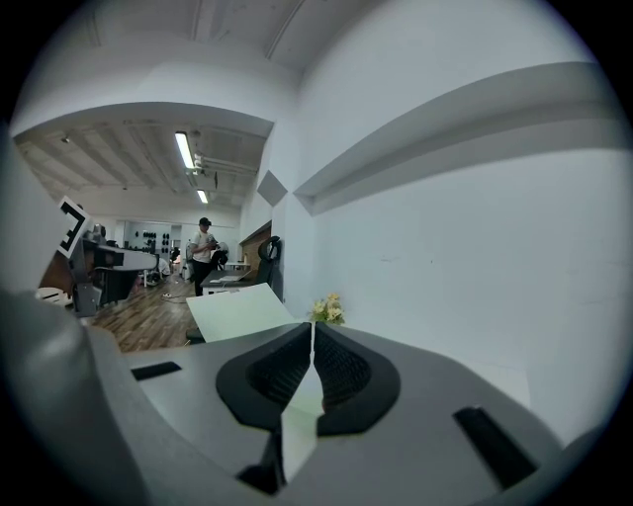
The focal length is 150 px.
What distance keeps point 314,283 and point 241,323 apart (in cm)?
64.6

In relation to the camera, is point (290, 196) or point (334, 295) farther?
point (290, 196)

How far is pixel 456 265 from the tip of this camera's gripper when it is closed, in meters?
0.476

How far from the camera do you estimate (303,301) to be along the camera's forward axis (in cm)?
99.1

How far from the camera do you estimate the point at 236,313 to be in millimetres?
376

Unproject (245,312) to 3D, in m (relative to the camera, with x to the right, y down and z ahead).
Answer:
(-0.215, 0.188, 0.403)

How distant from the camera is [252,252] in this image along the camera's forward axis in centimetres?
315.1

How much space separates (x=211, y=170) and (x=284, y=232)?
305.7cm

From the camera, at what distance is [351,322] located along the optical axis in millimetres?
673

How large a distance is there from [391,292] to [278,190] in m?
0.963

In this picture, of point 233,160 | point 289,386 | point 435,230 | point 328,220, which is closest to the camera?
point 289,386

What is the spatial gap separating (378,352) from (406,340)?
0.546 m

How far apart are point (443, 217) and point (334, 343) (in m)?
0.510

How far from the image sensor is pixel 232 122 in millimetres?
918

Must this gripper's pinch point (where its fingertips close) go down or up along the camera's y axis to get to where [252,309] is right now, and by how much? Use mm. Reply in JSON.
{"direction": "down", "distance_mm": 137}

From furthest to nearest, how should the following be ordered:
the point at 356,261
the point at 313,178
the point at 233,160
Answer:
1. the point at 233,160
2. the point at 313,178
3. the point at 356,261

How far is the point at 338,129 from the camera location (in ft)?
1.897

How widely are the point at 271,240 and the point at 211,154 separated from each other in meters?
3.242

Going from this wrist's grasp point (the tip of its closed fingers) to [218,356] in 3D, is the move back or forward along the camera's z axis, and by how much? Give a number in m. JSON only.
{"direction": "back", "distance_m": 0.052}

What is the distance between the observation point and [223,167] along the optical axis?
2.582m

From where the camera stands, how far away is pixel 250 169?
2735 mm

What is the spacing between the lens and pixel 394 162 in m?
0.523

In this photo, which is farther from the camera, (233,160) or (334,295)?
(233,160)

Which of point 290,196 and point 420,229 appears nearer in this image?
point 420,229

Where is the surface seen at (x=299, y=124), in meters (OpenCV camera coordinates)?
(-0.150, -1.031, 1.003)

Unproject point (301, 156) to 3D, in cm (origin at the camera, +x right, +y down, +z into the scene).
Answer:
(-10.9, -62.6, 90.1)

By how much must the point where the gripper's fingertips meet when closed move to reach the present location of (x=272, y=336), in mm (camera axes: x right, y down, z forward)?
(-21, 0, -24)
